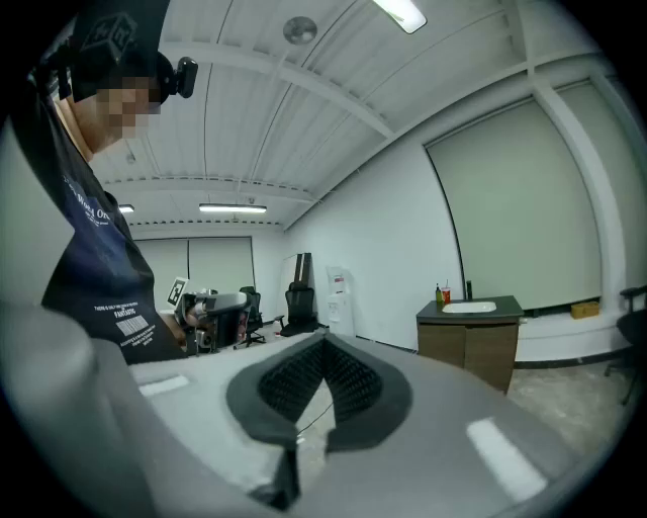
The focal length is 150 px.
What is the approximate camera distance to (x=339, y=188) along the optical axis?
2466 millimetres

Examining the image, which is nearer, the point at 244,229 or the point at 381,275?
the point at 381,275

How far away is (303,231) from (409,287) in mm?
2627

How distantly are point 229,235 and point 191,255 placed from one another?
3.564 feet

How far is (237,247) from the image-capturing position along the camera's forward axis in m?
3.668

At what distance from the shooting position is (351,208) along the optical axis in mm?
2272

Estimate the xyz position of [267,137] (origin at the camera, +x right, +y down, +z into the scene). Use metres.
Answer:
(-0.657, -1.392, 1.413)

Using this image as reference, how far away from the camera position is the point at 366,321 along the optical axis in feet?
6.967

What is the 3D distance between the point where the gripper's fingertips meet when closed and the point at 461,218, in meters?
1.821

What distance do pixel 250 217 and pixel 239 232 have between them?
0.571 meters

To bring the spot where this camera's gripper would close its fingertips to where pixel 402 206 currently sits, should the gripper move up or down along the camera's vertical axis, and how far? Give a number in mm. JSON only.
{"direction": "up", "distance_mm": 650}

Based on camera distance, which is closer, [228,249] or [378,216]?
[378,216]

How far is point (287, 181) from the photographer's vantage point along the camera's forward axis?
237.3 centimetres

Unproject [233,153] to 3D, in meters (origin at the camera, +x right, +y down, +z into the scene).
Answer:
(-1.143, -1.313, 1.507)

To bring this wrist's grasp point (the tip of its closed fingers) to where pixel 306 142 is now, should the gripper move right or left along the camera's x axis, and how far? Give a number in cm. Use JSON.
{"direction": "left", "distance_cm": 21.5}

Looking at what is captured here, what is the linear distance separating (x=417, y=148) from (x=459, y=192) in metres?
0.685

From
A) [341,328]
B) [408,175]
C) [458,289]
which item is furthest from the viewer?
[341,328]

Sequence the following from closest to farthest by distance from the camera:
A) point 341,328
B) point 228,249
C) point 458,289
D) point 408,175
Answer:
point 458,289, point 408,175, point 341,328, point 228,249

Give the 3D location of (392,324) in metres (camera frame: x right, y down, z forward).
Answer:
(0.867, 0.838, 1.768)

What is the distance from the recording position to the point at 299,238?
12.287 ft

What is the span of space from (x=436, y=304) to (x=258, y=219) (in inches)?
156.31

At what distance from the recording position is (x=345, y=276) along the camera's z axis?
7.998 feet

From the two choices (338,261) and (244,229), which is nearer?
(338,261)

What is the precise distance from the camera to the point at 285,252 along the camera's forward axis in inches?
170.45

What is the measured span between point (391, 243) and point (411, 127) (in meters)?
1.383

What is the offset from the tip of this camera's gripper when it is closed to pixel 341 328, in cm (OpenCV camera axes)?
(25.0, 98.5, 204.4)

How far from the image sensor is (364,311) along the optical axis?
216.0cm
